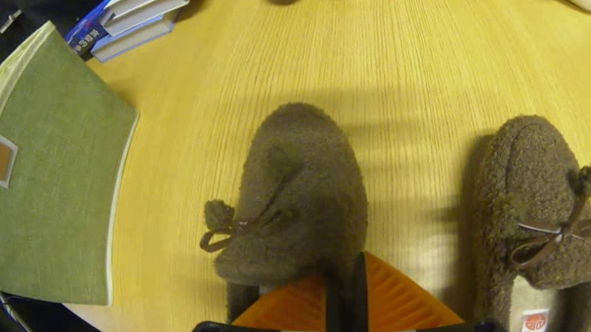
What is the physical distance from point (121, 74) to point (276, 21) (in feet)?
0.863

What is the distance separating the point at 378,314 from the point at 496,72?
0.829ft

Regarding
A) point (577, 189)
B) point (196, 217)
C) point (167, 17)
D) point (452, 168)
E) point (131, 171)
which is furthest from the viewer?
point (167, 17)

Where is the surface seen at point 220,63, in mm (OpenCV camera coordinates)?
(-93, -133, 312)

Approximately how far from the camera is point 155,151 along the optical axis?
288 millimetres

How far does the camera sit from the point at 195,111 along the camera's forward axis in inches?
11.45

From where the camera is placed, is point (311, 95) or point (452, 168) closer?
point (452, 168)

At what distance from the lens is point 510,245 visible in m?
0.113

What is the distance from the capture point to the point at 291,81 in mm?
267

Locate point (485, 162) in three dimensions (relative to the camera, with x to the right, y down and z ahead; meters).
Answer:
(0.115, -0.001, 0.150)

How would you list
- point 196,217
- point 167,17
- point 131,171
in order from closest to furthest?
point 196,217
point 131,171
point 167,17

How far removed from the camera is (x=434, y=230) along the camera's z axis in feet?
0.589

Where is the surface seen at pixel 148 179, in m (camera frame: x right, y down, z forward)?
(-0.155, 0.019, 0.276)

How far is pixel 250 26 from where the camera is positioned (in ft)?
1.068

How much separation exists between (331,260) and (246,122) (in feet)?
0.584

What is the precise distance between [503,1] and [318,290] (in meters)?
0.404

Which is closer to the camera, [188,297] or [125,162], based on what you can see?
[188,297]

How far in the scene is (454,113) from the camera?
0.672ft

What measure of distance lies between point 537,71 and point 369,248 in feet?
0.811

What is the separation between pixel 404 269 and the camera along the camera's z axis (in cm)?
17.7

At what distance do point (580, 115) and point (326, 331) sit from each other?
0.938 ft

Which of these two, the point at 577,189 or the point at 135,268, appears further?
the point at 135,268

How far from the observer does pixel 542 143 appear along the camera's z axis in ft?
0.413
